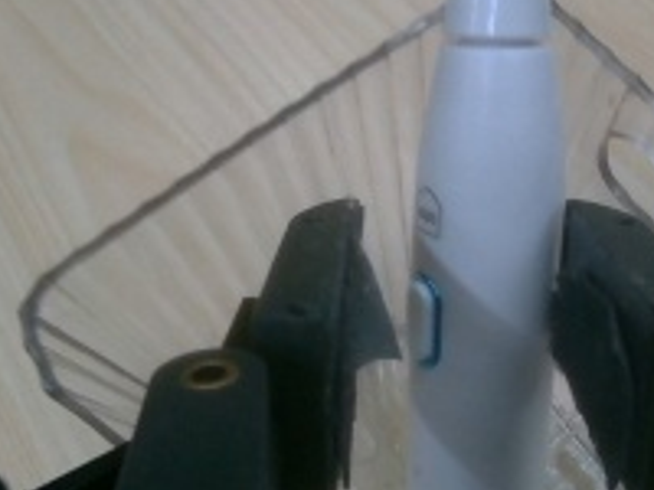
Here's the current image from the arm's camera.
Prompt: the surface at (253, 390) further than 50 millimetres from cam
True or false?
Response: True.

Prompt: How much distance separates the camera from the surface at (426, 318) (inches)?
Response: 4 inches from the camera.

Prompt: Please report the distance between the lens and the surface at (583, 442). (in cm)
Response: Roughly 18 centimetres from the viewpoint.

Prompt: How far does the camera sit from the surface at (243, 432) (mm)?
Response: Roughly 63 millimetres.

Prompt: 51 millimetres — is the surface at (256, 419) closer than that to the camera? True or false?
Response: False.

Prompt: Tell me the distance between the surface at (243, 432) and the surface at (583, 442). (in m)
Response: About 0.15 metres apart.

